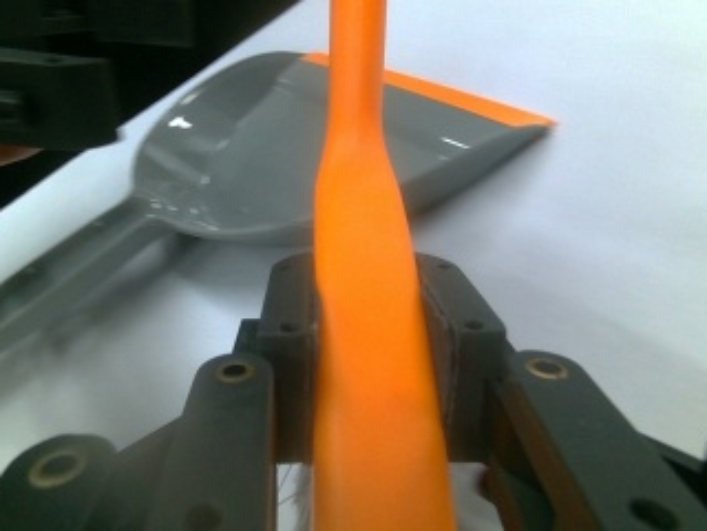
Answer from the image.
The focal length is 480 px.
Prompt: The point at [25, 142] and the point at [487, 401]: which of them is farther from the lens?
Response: The point at [25, 142].

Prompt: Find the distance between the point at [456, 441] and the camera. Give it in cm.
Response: Roughly 7.9 centimetres.

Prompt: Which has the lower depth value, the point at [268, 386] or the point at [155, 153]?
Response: The point at [268, 386].

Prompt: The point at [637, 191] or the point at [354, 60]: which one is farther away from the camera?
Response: The point at [637, 191].

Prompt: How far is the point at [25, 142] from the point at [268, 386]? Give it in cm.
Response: Roughly 10.2 centimetres.

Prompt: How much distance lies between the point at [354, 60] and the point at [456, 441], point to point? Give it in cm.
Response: Roughly 7.4 centimetres.

